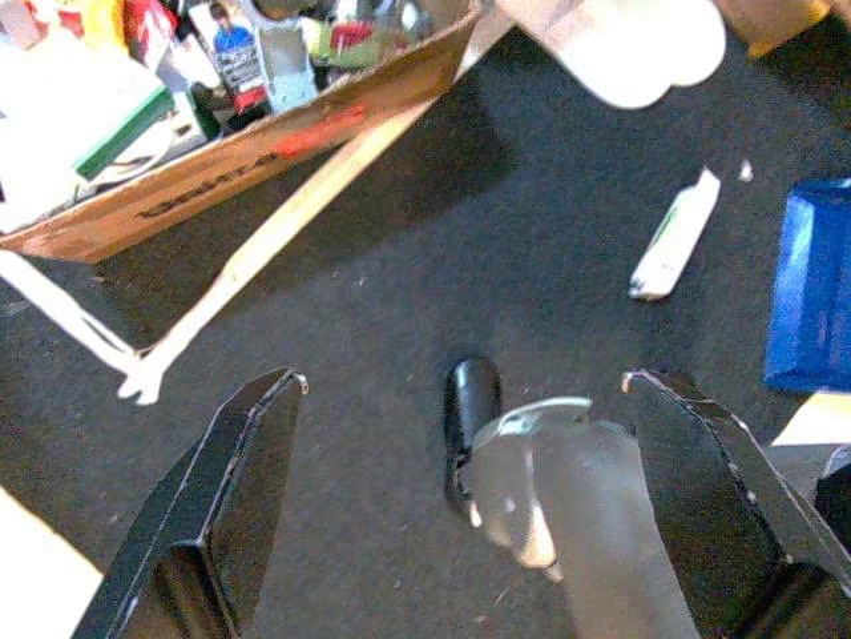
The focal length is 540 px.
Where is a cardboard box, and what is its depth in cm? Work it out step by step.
Position in the image: (104, 225)
Endpoints: (51, 258), (474, 25)
Size in the image = √((474 - 51)² + (258 - 25)²) = 483 px
Actual size ≈ 47.7 cm
Distance = focal length · actual size / size in the image = 540 · 47.7 / 483 = 53.3 cm
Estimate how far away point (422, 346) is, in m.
0.67
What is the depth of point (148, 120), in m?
0.51
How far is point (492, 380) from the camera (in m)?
0.67
